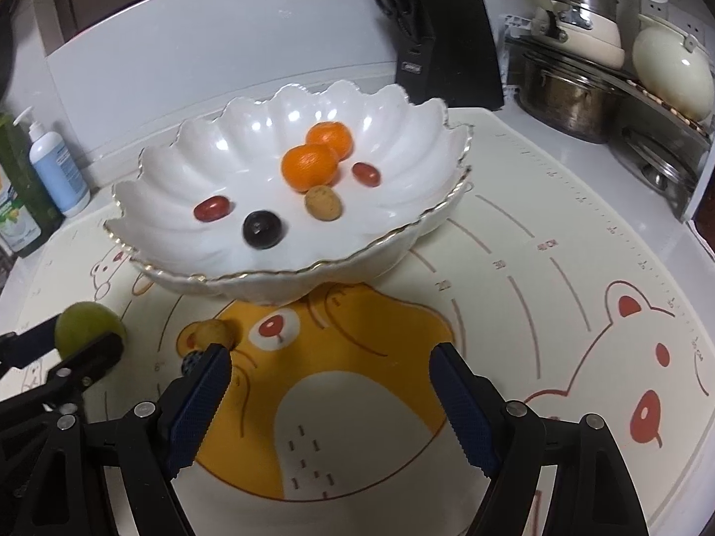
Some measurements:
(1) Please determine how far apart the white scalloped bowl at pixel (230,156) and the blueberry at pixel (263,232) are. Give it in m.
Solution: 0.150 m
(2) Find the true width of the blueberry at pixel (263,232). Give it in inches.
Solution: 1.1 in
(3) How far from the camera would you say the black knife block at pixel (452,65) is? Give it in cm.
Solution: 32.0 cm
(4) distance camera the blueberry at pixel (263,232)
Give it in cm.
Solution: 20.7 cm
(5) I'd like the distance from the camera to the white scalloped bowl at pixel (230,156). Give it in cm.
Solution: 30.5 cm
